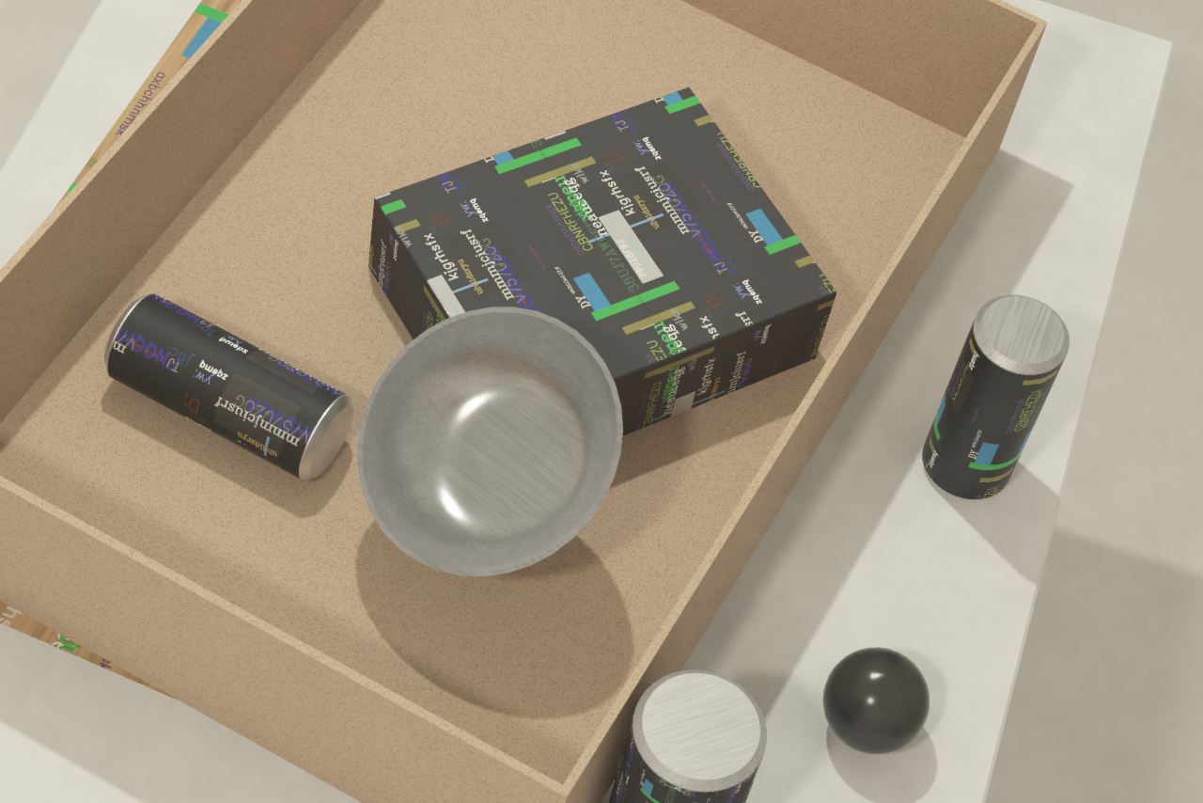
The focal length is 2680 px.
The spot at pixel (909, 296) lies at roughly 1.62m from the camera.
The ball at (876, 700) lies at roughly 1.40m from the camera.
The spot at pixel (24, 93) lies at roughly 2.42m from the camera.
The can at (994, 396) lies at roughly 1.46m from the camera.
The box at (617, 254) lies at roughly 1.52m from the camera.
